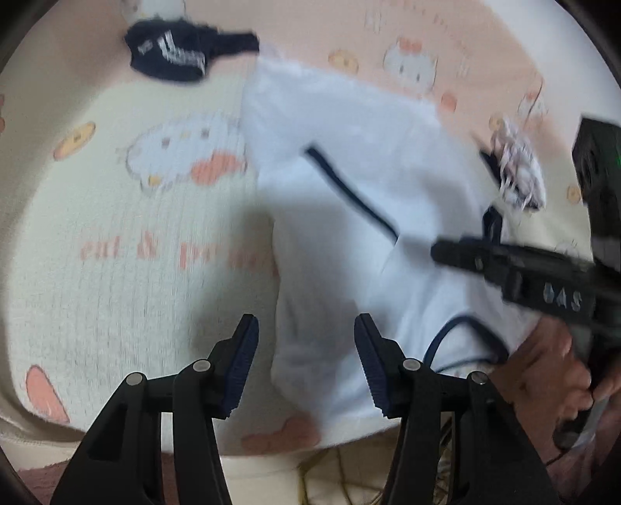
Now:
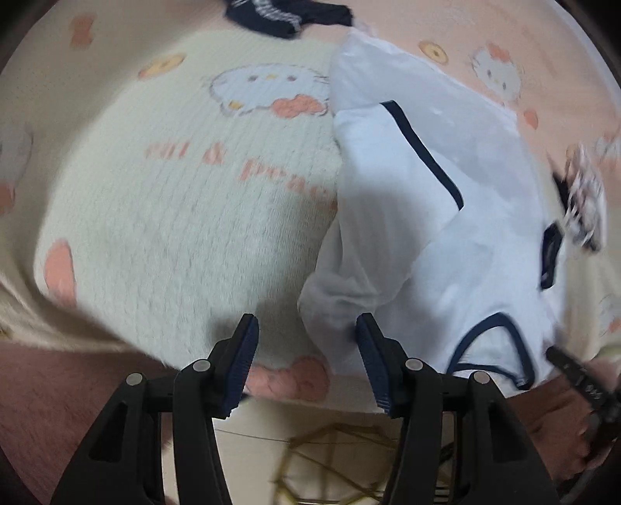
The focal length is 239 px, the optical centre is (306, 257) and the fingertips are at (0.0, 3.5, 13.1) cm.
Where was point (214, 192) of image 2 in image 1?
[159, 289]
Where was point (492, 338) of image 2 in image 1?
[455, 338]
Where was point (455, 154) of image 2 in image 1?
[381, 174]
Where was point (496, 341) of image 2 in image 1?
[459, 338]
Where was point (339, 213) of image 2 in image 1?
[283, 282]
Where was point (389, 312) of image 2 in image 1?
[351, 365]
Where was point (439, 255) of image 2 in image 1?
[386, 290]
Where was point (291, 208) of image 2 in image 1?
[236, 289]
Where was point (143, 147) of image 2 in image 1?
[77, 251]
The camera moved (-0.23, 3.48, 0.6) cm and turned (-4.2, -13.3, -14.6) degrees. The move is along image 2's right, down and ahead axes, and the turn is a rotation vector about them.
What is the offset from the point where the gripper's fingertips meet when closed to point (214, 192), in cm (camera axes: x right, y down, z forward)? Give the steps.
Same point in image 1: (159, 289)
Lens distortion: too large to triangulate
Estimated depth ~ 15.1 cm
Right of the camera ~ -6.3 cm
Down from the camera ~ -4.5 cm
Offset = (right, down, depth) - fingertips = (-6.3, -4.5, 15.1) - (0.0, 3.5, 13.1) = (-6.3, -8.0, 2.0) cm
Between the fingers? no
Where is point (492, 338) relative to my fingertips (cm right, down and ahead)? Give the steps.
Same point in image 1: (455, 338)
Lens distortion: too large to triangulate
Estimated depth ~ 15.0 cm
Right of the camera ~ 16.1 cm
Down from the camera ~ 7.0 cm
Offset = (right, down, depth) - fingertips = (16.1, 7.0, 15.0) - (0.0, 3.5, 13.1) = (16.1, 3.5, 1.9) cm
Between the fingers? no
